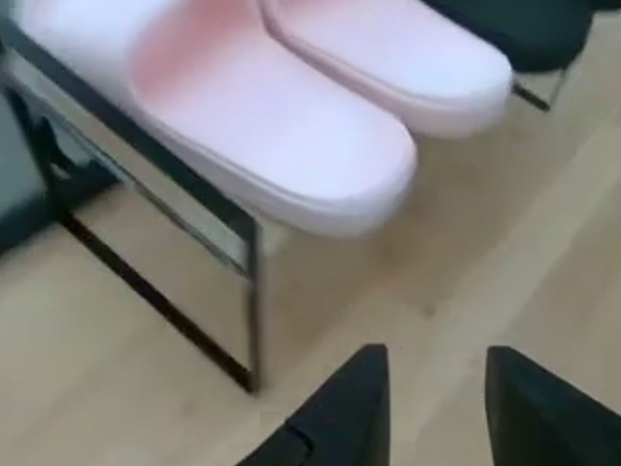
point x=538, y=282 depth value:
48.7 centimeters
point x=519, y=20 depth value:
39.1 centimeters
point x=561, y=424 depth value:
7.2 centimeters
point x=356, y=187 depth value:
30.4 centimeters
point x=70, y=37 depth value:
33.0 centimeters
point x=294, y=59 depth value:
35.5 centimeters
